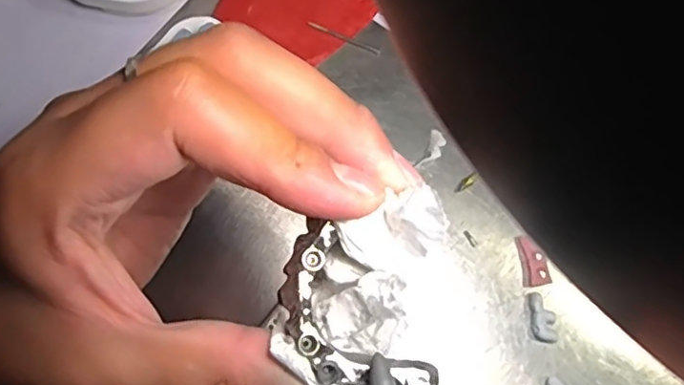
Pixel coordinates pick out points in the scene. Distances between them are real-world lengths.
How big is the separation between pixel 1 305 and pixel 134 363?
0.04 m

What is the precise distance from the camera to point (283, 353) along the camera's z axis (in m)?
0.14

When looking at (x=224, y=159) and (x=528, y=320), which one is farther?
(x=528, y=320)

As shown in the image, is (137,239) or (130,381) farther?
(137,239)

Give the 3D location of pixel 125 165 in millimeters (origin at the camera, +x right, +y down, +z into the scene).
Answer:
(-47, -6, 125)

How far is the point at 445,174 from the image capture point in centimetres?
31.2

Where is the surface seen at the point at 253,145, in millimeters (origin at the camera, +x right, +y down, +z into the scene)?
(-19, -10, 126)

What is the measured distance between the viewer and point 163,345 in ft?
0.48

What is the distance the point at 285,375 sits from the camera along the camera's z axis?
0.463 ft

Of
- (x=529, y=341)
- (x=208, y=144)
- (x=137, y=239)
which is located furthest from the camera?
(x=529, y=341)

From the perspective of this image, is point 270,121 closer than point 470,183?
Yes

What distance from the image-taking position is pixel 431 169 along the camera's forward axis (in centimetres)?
31.3

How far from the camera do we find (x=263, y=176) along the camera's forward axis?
0.416ft

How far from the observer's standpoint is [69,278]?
14.2 centimetres

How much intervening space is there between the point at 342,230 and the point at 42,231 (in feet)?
0.23

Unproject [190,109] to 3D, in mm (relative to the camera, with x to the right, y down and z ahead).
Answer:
(-32, -17, 121)

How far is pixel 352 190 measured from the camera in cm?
13.3

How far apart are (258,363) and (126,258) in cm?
7.6

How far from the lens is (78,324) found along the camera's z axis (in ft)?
0.48

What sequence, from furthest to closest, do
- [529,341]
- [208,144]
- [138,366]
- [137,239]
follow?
[529,341] → [137,239] → [138,366] → [208,144]
